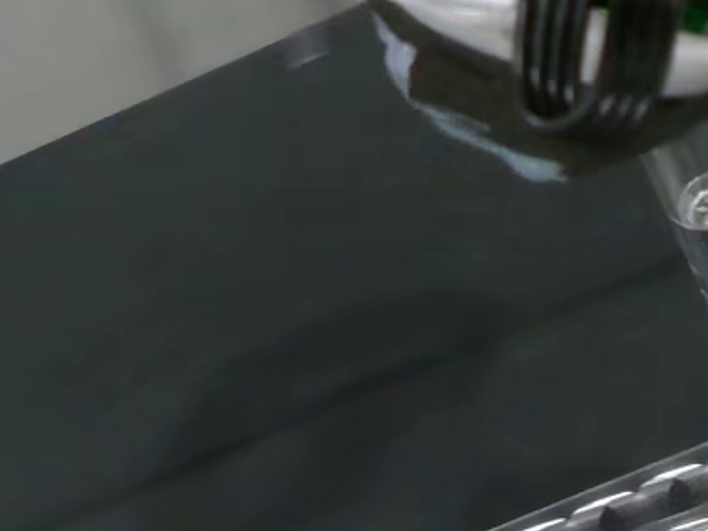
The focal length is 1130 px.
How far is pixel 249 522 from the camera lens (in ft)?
1.671

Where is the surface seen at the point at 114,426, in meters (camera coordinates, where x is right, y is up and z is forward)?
(-0.122, -0.082, 0.586)

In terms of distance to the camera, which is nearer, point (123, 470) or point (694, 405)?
point (694, 405)

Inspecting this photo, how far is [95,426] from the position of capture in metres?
0.592

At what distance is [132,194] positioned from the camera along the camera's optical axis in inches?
28.58

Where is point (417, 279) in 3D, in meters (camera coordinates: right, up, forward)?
(0.032, -0.007, 0.576)

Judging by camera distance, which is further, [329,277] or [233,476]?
[329,277]

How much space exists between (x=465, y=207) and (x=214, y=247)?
0.495 feet

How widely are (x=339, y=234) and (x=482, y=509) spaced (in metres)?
0.206

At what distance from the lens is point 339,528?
0.488 meters

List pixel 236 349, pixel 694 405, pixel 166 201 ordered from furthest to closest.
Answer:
pixel 166 201 → pixel 236 349 → pixel 694 405

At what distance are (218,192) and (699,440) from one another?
13.70 inches

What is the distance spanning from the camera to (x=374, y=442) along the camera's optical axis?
0.514 m

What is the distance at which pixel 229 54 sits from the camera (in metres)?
0.842

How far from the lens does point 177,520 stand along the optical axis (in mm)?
526

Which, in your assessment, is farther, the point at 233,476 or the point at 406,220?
the point at 406,220

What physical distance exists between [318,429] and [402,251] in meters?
0.114

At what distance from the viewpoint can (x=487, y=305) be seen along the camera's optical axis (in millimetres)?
546

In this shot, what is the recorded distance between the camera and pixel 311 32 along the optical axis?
781 mm

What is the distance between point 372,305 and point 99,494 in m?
0.162

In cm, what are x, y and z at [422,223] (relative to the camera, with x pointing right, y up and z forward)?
(3.7, 2.2, 60.5)

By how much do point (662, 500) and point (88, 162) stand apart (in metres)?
0.502

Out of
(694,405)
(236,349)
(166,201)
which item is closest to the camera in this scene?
(694,405)
